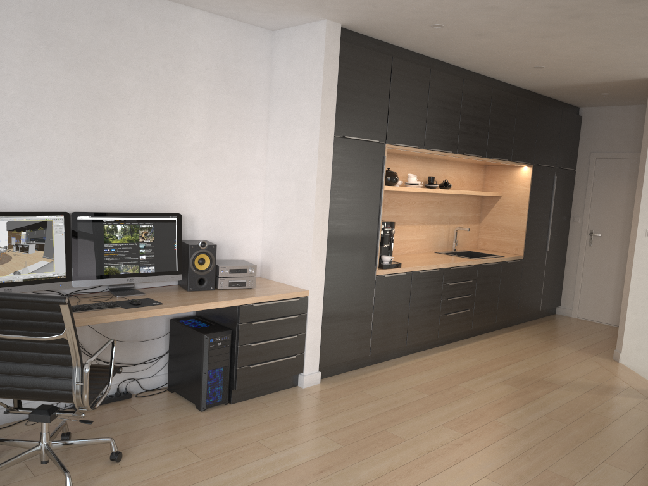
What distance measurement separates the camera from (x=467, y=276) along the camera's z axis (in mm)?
5705

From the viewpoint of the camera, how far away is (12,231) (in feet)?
10.3

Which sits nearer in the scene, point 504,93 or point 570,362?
point 570,362

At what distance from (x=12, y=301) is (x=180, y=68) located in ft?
6.70

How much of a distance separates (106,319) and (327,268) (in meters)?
1.71

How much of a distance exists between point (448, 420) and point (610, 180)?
457 cm

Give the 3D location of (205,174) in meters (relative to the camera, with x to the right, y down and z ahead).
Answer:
(-0.87, -0.50, 4.13)

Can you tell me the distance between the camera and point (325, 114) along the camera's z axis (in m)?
4.07

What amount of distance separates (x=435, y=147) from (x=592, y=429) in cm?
260

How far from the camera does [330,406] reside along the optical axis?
3938 millimetres

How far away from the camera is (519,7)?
3.45m

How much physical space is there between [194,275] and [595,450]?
283 cm

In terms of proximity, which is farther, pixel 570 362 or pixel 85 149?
pixel 570 362

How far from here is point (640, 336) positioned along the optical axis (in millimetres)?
5400

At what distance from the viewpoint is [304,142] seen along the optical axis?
13.7ft

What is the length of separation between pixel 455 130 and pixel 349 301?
197 cm

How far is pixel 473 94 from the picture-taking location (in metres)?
5.36

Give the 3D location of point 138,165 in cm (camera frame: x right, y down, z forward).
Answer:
(-124, -52, 376)

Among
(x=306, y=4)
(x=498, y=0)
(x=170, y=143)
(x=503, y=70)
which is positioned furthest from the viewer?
(x=503, y=70)

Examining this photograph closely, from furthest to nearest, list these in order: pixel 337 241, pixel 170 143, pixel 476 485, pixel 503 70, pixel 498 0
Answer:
pixel 503 70, pixel 337 241, pixel 170 143, pixel 498 0, pixel 476 485

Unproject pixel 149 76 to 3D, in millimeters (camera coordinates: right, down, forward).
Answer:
(-1164, -1105, 3732)

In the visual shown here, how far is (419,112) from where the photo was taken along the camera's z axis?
4824 mm

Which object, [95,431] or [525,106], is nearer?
[95,431]
